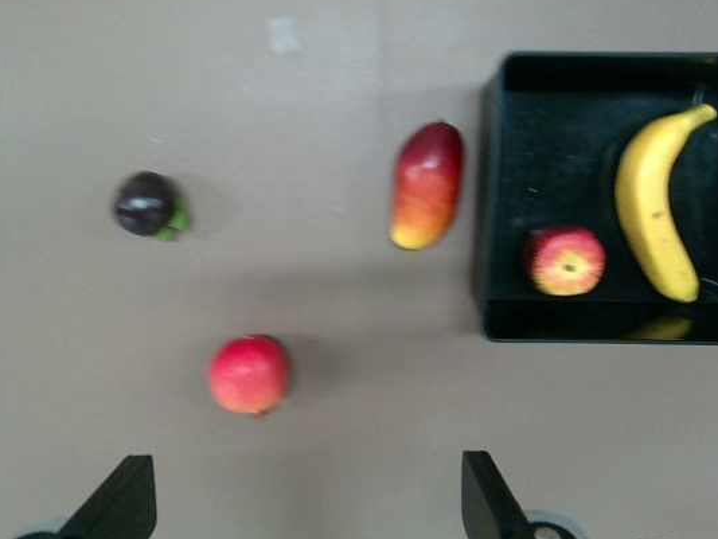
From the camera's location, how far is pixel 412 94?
505mm

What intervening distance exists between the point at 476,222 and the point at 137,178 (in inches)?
12.97

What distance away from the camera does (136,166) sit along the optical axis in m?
0.52

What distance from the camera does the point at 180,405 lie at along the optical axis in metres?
0.58

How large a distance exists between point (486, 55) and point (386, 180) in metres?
0.15

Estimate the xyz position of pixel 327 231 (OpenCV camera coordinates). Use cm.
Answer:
(-3.3, -3.9, 53.5)

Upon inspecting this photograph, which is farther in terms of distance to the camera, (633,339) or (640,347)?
(640,347)

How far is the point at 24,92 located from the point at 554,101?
20.49 inches

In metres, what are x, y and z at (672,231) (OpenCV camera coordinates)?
(0.297, -0.036, 0.498)

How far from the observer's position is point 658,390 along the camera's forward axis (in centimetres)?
57.8

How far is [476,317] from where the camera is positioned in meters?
0.56

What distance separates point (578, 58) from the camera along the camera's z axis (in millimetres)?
407

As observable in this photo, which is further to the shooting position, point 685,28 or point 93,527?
point 685,28

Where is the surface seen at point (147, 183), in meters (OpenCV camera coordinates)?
(-0.198, -0.080, 0.479)

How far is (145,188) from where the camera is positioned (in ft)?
1.56

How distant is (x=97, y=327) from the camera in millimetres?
561

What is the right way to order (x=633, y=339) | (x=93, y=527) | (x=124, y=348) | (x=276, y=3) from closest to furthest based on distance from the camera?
1. (x=93, y=527)
2. (x=633, y=339)
3. (x=276, y=3)
4. (x=124, y=348)

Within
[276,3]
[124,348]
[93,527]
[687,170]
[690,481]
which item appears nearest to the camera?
[93,527]

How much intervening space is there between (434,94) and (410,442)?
0.38 m

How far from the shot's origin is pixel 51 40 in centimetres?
49.2

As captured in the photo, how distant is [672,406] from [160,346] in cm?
56.9

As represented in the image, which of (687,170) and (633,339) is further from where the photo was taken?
(687,170)

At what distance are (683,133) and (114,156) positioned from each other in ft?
1.80
